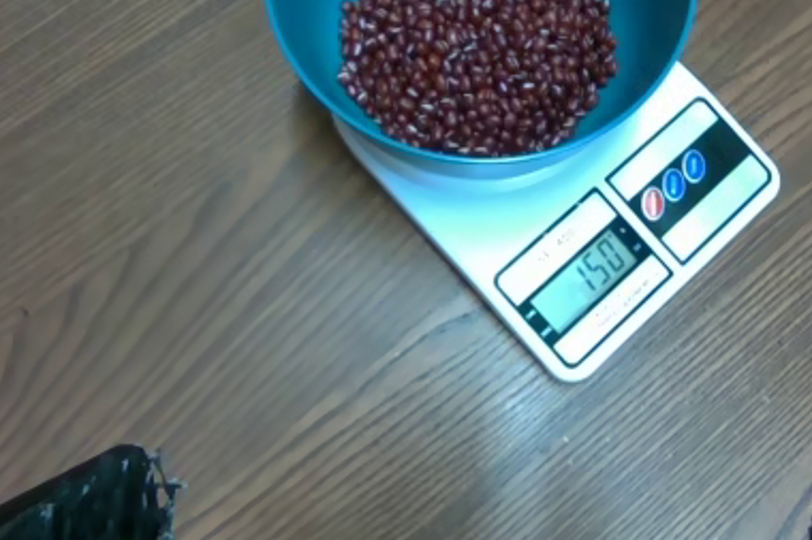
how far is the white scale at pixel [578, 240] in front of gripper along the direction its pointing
0.222 m
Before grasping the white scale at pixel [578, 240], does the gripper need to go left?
no
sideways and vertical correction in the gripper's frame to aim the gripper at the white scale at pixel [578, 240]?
right by 0.037 m, down by 0.069 m
